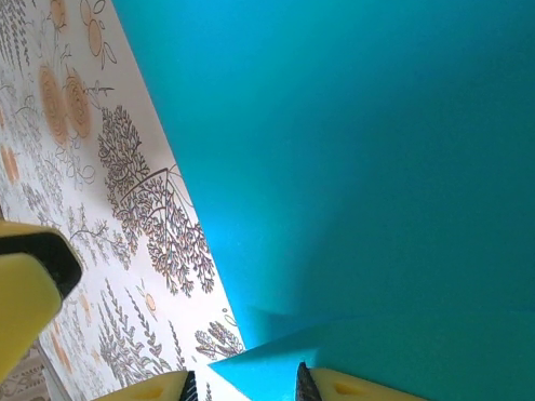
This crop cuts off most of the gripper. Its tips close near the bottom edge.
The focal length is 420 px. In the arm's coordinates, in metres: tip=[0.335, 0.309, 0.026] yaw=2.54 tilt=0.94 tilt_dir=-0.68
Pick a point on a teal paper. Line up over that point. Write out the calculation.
Teal paper: at (511, 369)
Going straight down, the gripper lands at: (292, 364)
Gap right in the picture ≈ 0.044 m
Gap up in the picture ≈ 0.026 m
Picture right, in the arm's axes = (cos(yaw), sin(yaw)) = (cos(2.54), sin(2.54)) = (-0.824, 0.566)
Picture up, in the arm's axes = (-sin(yaw), cos(yaw)) = (-0.566, -0.824)
Move = gap right × picture right + gap up × picture up = 0.044 × (-0.824, 0.566) + 0.026 × (-0.566, -0.824) = (-0.051, 0.003) m
Target = tip + move = (0.335, 0.309) + (-0.051, 0.003) = (0.284, 0.312) m
Distance to move = √((-0.051)² + 0.003²) = 0.051 m
Already lined up (within 0.02 m)? 0.051 ≥ 0.02, so no
